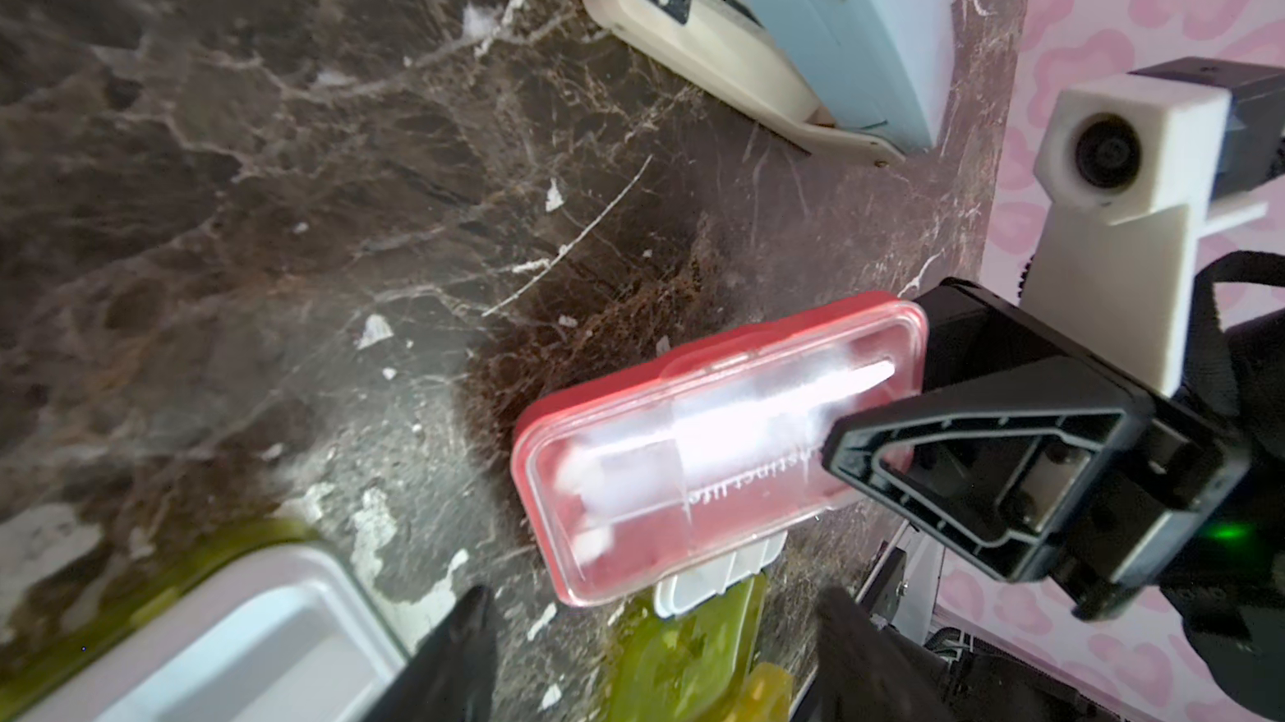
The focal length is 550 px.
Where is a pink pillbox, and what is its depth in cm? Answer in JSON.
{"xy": [704, 451], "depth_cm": 14.8}
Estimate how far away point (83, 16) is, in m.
0.074
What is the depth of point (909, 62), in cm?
13.7
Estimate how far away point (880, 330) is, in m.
0.146
